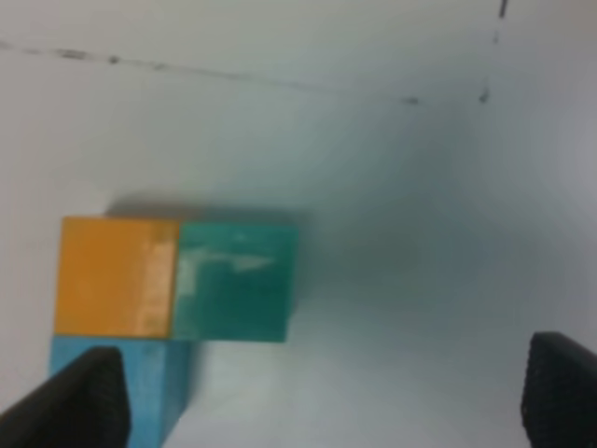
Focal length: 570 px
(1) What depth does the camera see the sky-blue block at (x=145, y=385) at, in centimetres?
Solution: That's 19.5 centimetres.
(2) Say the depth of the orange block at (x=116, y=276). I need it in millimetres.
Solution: Maybe 194 millimetres.
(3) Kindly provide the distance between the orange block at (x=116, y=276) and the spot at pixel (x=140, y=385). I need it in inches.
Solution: The distance is about 1.5 inches.
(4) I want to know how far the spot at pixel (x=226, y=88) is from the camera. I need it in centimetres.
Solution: About 23.5 centimetres from the camera.
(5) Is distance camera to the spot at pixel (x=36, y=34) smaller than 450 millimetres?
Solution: yes
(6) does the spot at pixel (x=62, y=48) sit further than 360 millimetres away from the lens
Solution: no
